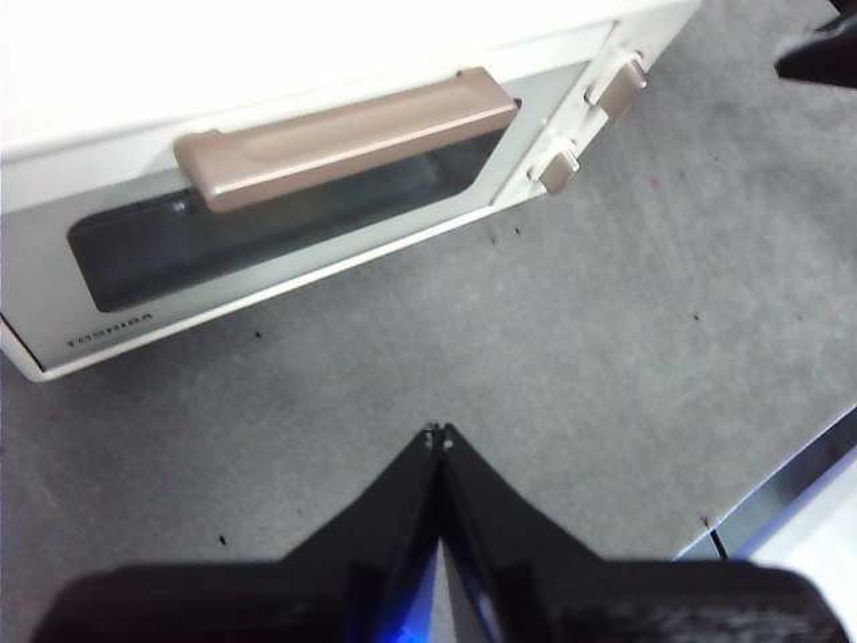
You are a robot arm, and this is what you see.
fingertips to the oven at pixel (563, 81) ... 26.2 centimeters
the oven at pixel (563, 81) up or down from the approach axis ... up
